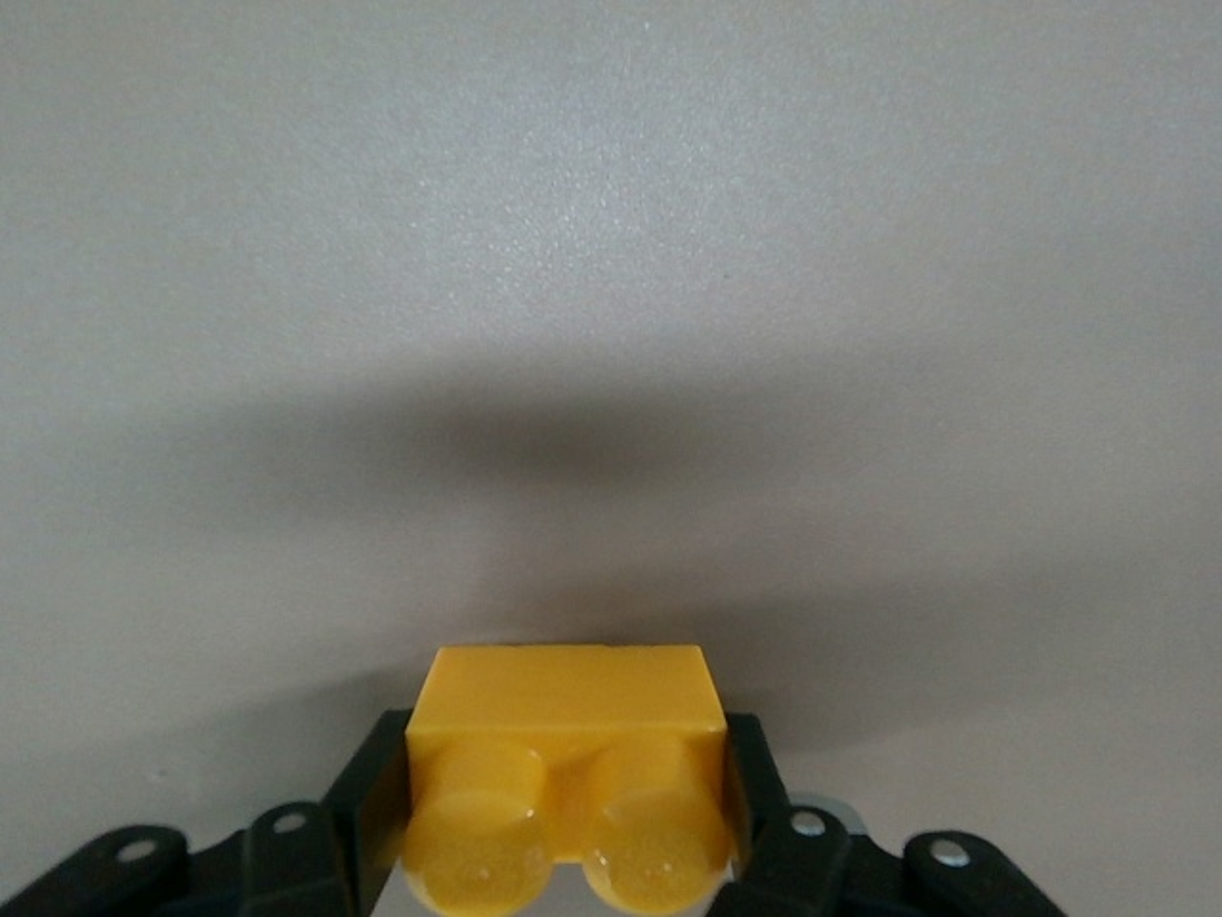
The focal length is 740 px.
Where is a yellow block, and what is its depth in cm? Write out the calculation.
Pixel: (548, 753)
Endpoints: (566, 646), (566, 860)
Size in pixels = 860 − 646 = 214 px
Physical size ≈ 4.5 cm
Distance = focal length × physical size ÷ size in pixels = 740 × 4.5 ÷ 214 = 15.6 cm
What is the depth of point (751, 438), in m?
0.169
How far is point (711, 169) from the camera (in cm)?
15.7
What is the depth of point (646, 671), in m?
0.164
